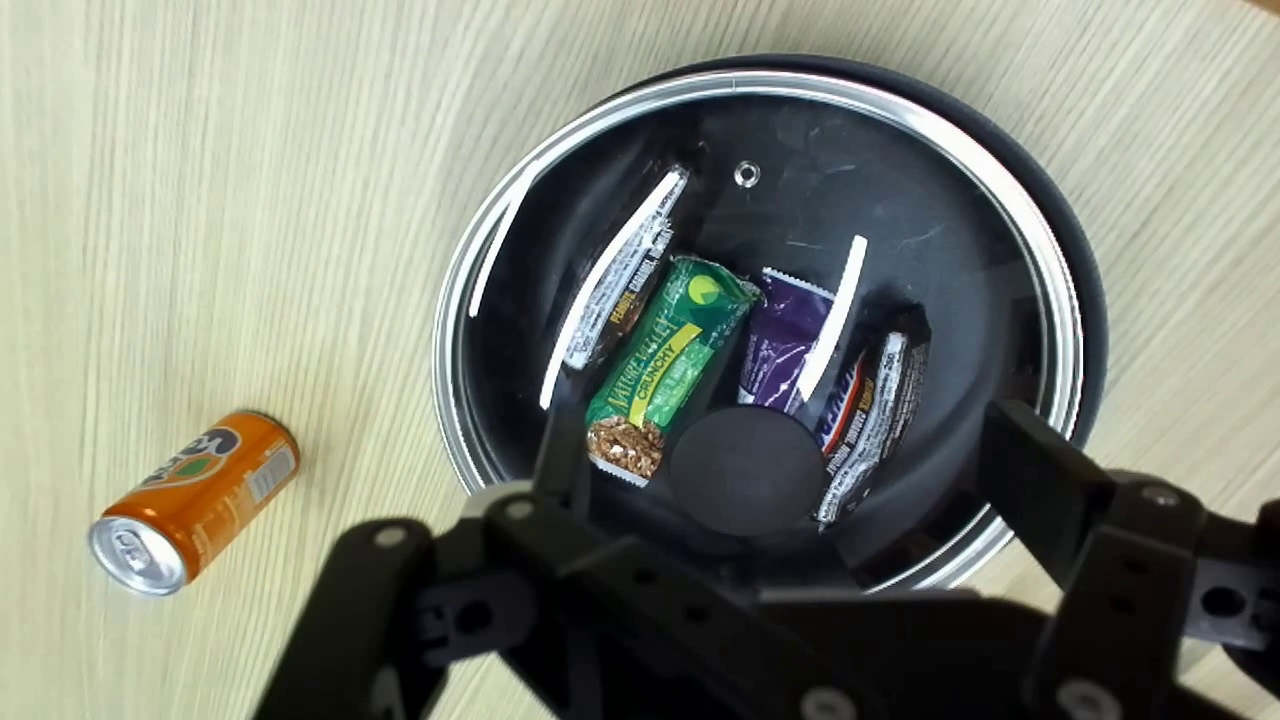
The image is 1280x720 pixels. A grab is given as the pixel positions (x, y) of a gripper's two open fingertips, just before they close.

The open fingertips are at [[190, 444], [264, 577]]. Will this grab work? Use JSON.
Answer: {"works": false, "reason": "slips"}

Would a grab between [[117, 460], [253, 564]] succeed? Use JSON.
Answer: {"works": true}

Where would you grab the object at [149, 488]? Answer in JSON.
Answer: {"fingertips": [[123, 472], [234, 565]]}

